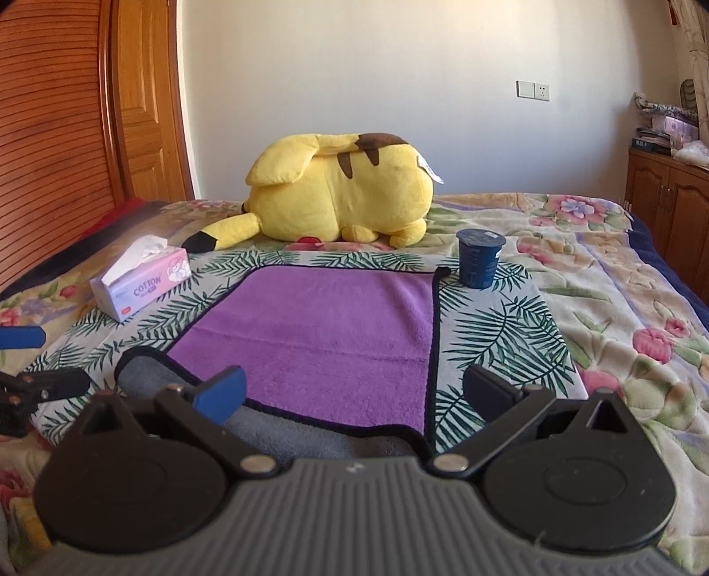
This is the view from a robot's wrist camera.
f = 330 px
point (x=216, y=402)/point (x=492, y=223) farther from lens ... point (x=492, y=223)
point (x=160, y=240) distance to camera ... 45.7 centimetres
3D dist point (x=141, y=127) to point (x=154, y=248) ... 141.5 centimetres
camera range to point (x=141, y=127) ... 129.4 centimetres
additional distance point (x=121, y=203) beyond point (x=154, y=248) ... 35.2 centimetres
